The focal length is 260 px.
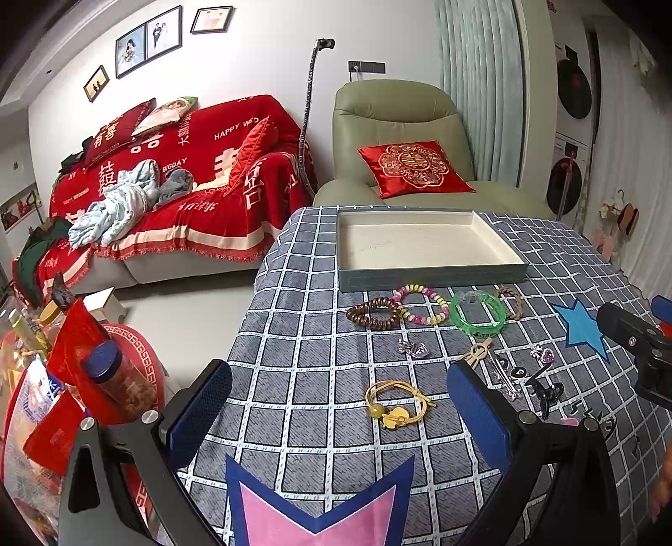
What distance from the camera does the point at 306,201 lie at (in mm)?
946

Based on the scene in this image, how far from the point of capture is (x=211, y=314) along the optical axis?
1.127 meters

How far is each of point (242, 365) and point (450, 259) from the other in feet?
1.095

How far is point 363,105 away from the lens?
1.117m

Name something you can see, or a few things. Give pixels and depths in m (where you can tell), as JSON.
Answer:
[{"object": "braided bracelet", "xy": [510, 302]}, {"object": "empty cream-lined tray", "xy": [429, 277], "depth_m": 0.325}, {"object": "beaded bracelet", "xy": [422, 304]}, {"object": "yellow hair tie", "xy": [395, 403]}, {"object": "green bangle", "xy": [477, 313]}, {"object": "silver charm", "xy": [414, 349], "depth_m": 0.255}]

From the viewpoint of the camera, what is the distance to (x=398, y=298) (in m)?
0.316

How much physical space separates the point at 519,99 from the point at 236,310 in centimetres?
177.5

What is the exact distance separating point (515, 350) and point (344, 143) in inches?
49.32

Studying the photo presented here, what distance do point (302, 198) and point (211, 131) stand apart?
95.4cm

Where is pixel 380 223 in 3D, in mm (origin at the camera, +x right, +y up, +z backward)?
(81, 127, -497)

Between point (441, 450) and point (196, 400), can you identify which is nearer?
point (196, 400)

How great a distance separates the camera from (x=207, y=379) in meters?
0.085

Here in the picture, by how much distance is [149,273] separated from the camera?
1.083 m

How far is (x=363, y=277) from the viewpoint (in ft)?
1.065

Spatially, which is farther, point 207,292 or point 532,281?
point 207,292

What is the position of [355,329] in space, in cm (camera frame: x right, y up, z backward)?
(1.8, -4.7, -28.6)

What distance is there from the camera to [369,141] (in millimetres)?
1155

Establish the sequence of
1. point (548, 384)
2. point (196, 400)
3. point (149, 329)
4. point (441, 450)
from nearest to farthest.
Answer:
point (196, 400) < point (441, 450) < point (548, 384) < point (149, 329)
